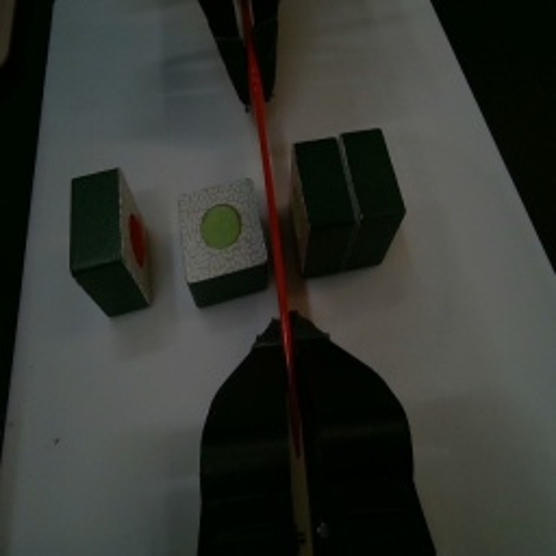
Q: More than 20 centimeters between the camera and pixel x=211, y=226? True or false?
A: false
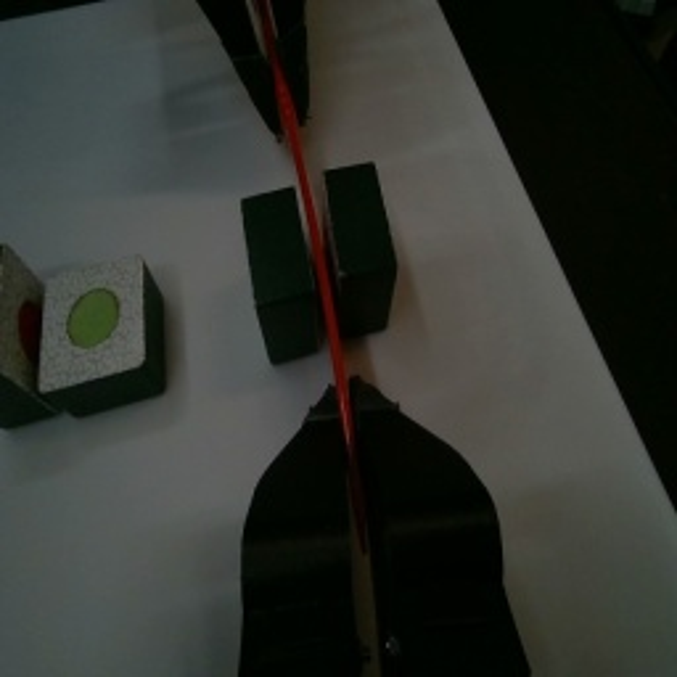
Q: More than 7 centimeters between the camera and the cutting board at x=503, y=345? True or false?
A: true
